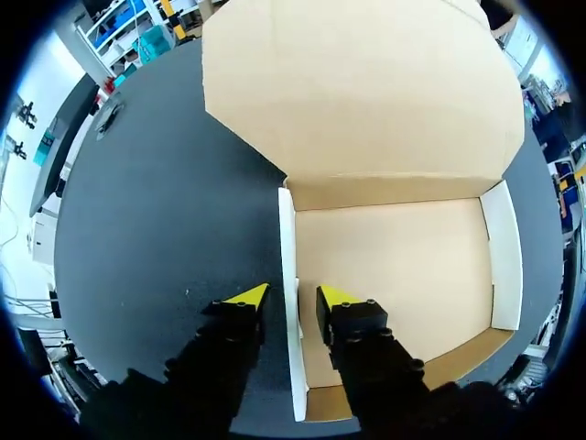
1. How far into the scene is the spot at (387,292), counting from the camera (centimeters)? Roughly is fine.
~11 centimeters
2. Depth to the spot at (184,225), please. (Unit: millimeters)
~140 millimeters
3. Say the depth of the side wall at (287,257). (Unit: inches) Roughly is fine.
~4 inches
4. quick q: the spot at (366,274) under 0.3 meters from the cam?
yes
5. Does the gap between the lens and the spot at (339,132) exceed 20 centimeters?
no
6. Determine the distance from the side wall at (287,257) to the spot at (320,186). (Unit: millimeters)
~44 millimeters
